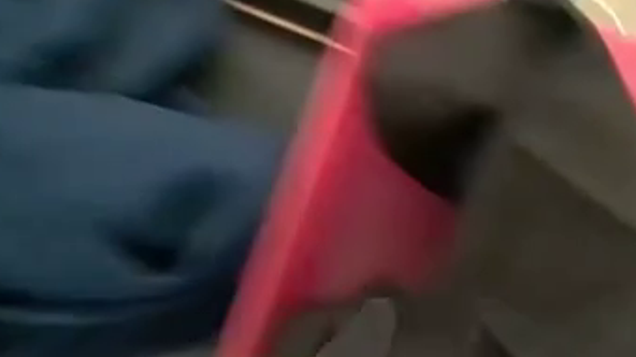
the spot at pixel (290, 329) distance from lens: 159 millimeters
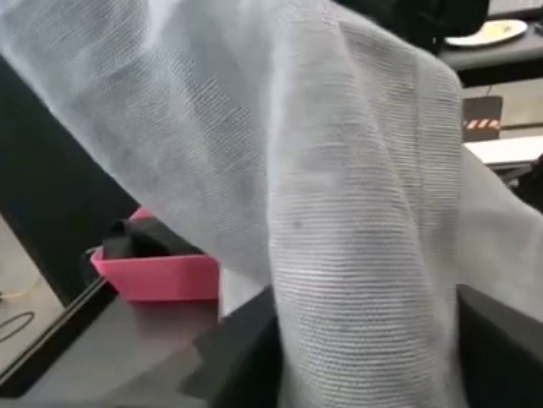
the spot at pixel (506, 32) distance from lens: 896 millimeters
